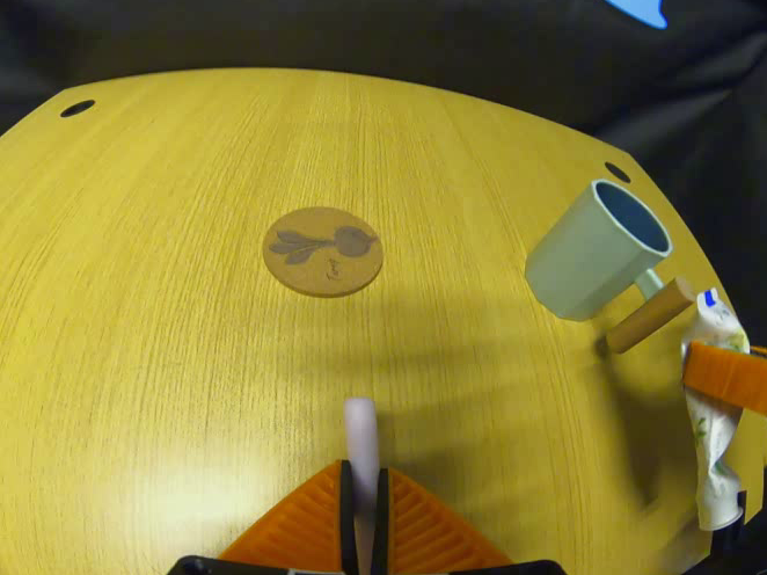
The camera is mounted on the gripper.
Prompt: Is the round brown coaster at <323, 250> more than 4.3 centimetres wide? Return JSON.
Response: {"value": true}

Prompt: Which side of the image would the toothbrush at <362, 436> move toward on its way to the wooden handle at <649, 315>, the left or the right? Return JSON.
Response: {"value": "right"}

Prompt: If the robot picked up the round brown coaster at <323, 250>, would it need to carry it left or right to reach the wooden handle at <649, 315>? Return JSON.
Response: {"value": "right"}

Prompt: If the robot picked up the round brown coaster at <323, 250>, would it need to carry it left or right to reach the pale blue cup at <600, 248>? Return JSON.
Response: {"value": "right"}

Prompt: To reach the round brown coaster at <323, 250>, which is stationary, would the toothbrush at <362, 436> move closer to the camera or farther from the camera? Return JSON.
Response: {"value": "farther"}

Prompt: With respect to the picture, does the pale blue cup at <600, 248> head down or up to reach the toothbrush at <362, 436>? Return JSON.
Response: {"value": "down"}

